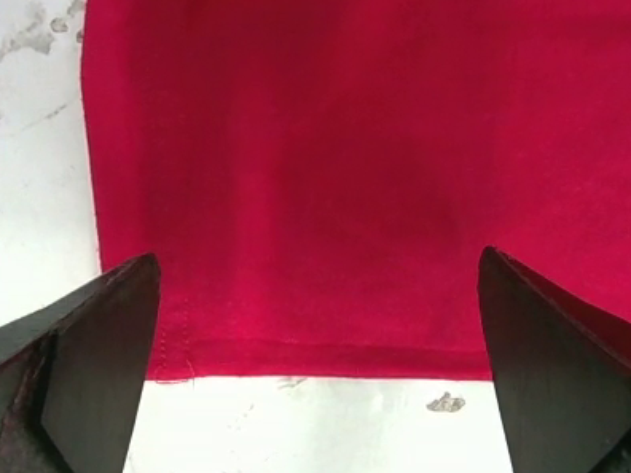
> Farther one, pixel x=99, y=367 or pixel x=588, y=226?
Pixel x=588, y=226.
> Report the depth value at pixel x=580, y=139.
14.5 centimeters.
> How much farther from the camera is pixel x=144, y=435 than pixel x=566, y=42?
6.5 centimeters.
